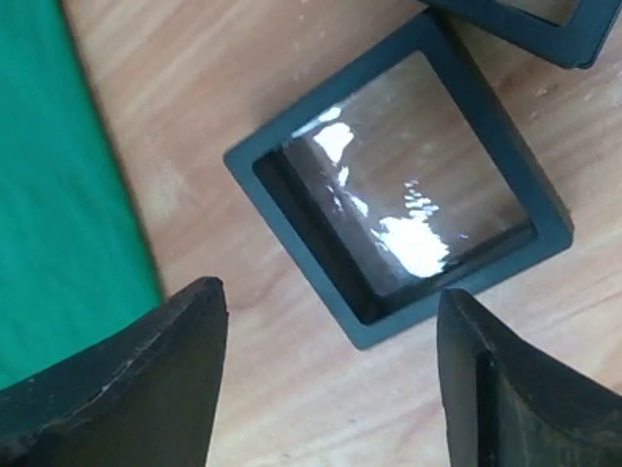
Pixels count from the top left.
The distance between the lens and the surface at x=529, y=124 is 7 inches.
In camera coordinates, the surface at x=529, y=46 has a depth of 6 inches.
From the camera's viewpoint, the closer of the surface at x=220, y=193 and the surface at x=512, y=72 is the surface at x=512, y=72.
The distance from the camera to the surface at x=396, y=279 is 8 inches.
